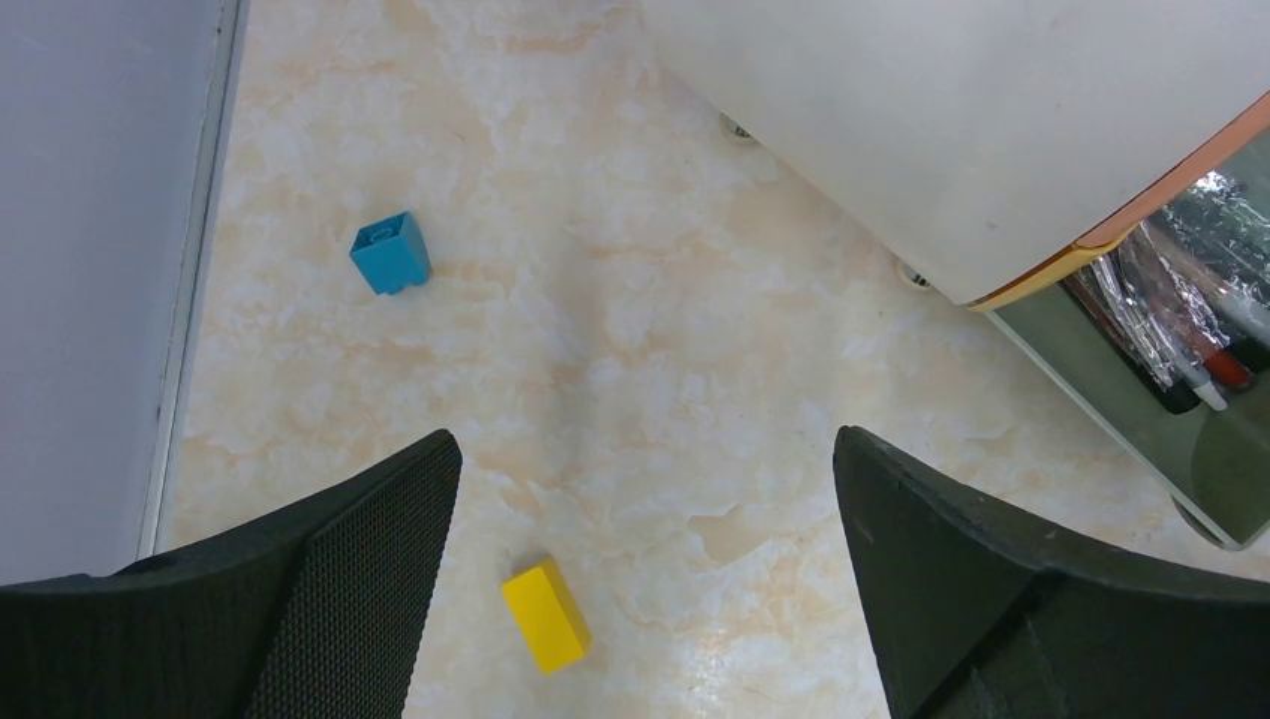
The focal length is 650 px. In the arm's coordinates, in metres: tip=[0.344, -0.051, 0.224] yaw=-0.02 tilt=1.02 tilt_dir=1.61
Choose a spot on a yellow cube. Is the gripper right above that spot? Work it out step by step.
Yellow cube: at (535, 592)
Going straight down, the gripper lands at: (680, 452)
Error right in the image ≈ -0.073 m
Error up in the image ≈ -0.071 m
Image right, in the arm's axes = (cos(yaw), sin(yaw)) = (cos(-0.02), sin(-0.02)) = (1.000, -0.020)
Image up, in the arm's axes = (-sin(yaw), cos(yaw)) = (0.020, 1.000)
Move = error right · image right + error up · image up = -0.073 · (1.000, -0.020) + (-0.071) · (0.020, 1.000) = (-0.074, -0.070) m
Goal = tip + move = (0.344, -0.051) + (-0.074, -0.070) = (0.270, -0.121) m
Length of the move = √((-0.074)² + (-0.070)²) = 0.102 m
Lined up (within 0.02 m)? 0.102 ≥ 0.02, so no
